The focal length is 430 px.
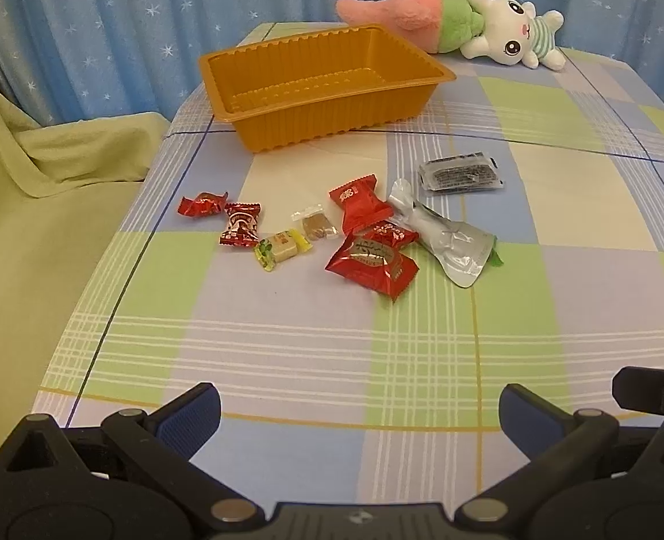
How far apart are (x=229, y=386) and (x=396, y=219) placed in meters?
0.208

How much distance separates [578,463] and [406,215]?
32.7 cm

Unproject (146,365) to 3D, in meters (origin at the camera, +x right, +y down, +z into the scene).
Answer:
(-0.146, 0.073, 0.308)

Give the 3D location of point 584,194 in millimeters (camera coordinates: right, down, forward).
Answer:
(278, -86, 413)

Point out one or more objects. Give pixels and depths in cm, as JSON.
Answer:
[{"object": "big red packet", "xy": [374, 264], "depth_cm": 32.8}, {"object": "yellow candy", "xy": [282, 248], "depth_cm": 36.3}, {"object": "checked tablecloth", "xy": [572, 276], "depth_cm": 34.3}, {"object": "plush rabbit toy", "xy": [486, 31], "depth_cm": 58.8}, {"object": "empty orange tray", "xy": [314, 118], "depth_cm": 44.8}, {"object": "silver pouch", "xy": [449, 241], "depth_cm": 34.9}]

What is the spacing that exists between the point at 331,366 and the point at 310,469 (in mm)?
77

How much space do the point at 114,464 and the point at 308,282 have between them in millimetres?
276

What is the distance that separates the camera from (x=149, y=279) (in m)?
0.364

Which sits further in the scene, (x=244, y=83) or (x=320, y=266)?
(x=244, y=83)

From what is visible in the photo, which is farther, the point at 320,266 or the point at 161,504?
the point at 320,266

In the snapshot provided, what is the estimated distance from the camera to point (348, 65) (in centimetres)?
58.7

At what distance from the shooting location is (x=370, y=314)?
0.331 metres

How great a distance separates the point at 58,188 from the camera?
1.030m

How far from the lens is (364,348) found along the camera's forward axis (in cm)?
31.1

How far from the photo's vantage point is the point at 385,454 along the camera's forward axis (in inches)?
10.20

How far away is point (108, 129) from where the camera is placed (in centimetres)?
91.7

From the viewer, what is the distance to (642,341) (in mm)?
294

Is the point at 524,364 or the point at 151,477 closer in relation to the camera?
the point at 151,477
